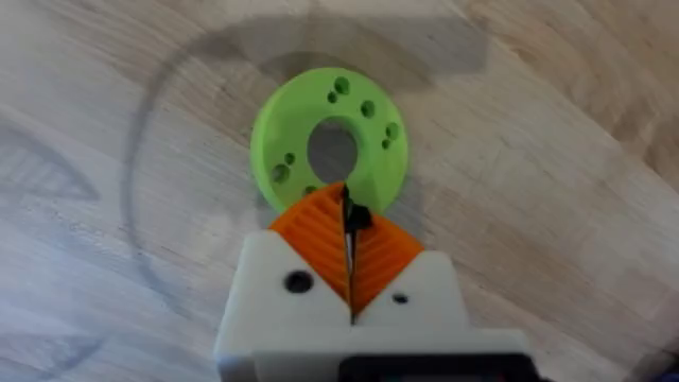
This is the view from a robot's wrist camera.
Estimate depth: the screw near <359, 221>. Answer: 18.0 cm
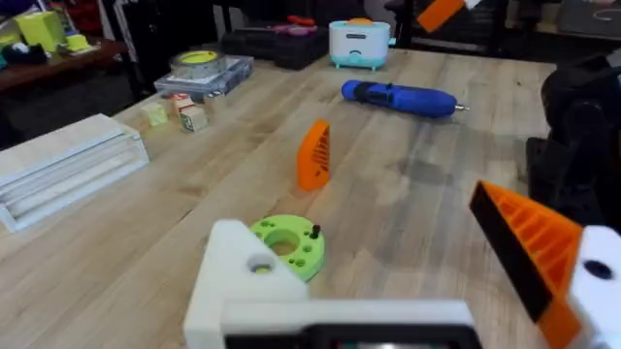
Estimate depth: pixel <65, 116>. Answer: 255.6 cm
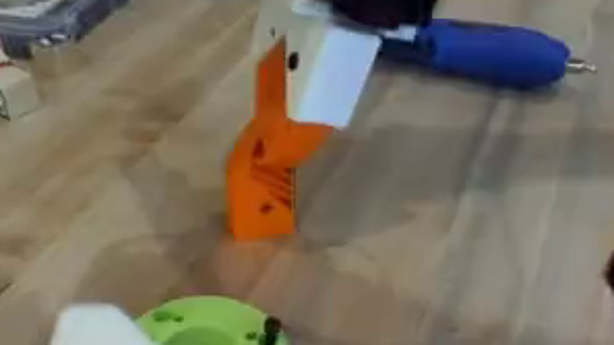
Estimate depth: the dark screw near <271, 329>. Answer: 36.5 cm
